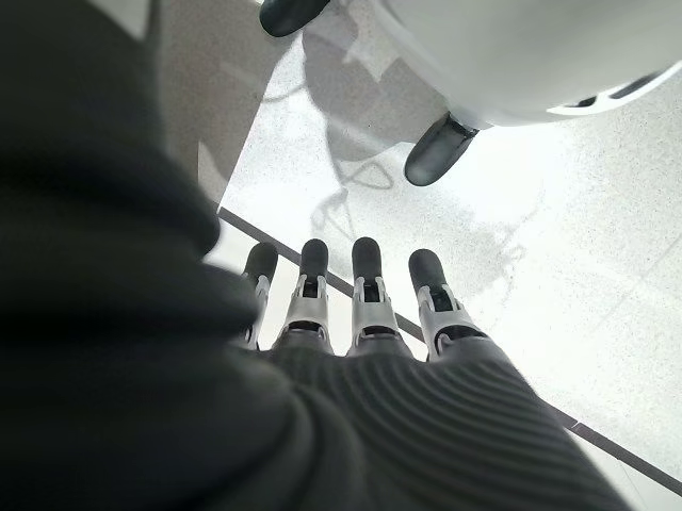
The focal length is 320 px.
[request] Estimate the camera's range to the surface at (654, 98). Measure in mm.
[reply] 434
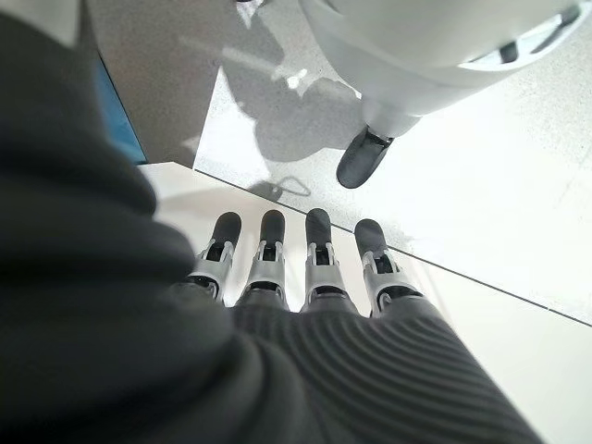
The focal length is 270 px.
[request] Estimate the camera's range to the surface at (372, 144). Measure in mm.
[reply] 507
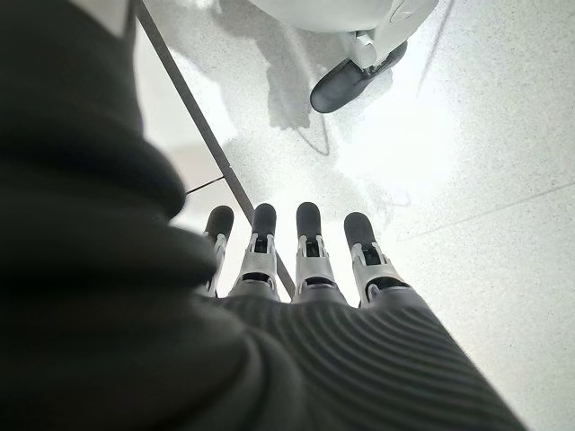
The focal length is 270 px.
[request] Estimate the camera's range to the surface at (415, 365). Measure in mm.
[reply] 57
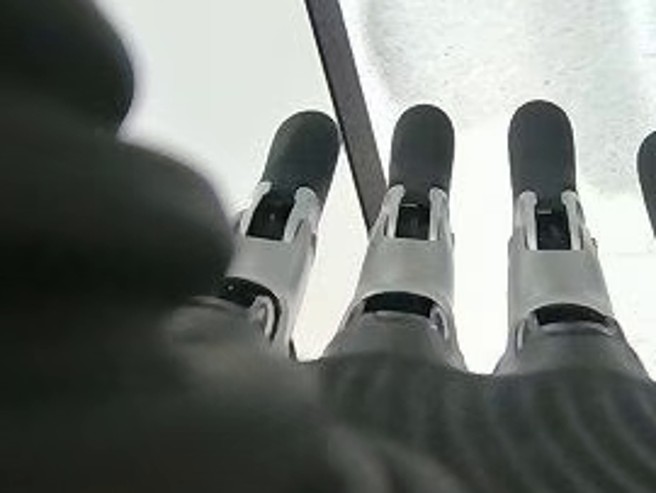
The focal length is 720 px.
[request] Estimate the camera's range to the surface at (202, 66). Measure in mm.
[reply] 432
